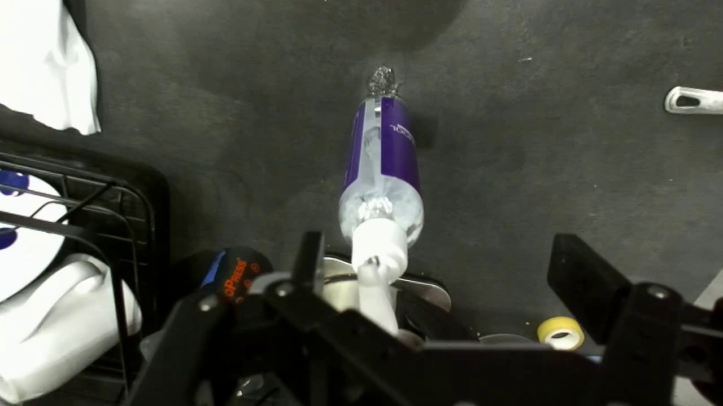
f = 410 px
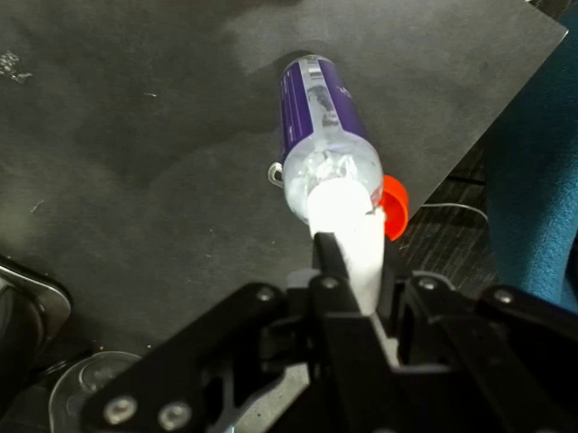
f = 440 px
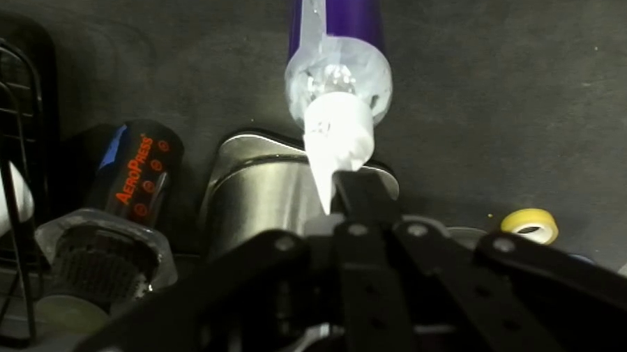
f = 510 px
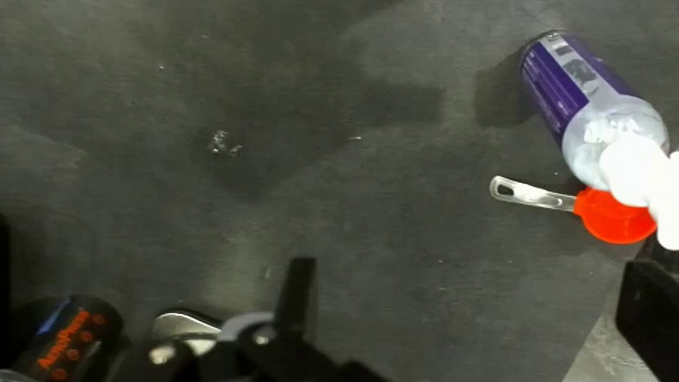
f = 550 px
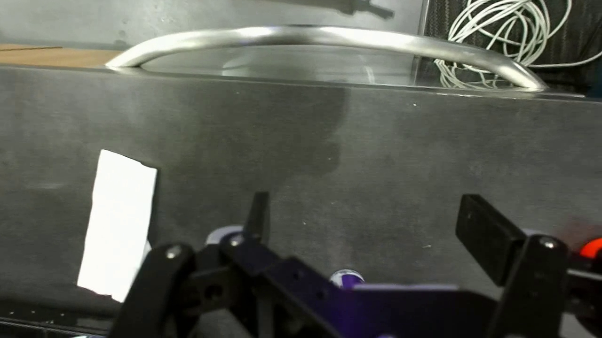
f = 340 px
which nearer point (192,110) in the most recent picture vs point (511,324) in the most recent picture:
point (511,324) in the most recent picture
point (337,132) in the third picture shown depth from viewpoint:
188 mm
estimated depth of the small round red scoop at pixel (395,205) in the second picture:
358 mm
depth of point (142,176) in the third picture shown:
382 mm
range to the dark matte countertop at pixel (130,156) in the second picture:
375 mm
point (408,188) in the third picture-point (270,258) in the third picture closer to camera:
point (270,258) in the third picture
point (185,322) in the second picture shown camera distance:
482 mm
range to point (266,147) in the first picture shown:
368 mm
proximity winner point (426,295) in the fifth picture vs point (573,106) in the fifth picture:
point (426,295) in the fifth picture
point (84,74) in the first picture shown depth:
337 mm
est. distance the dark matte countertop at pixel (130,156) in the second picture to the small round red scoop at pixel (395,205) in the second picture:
226 mm
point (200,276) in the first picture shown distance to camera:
463 mm
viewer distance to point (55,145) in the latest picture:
387 mm
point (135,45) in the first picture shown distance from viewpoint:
326 mm
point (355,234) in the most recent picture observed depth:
420 mm
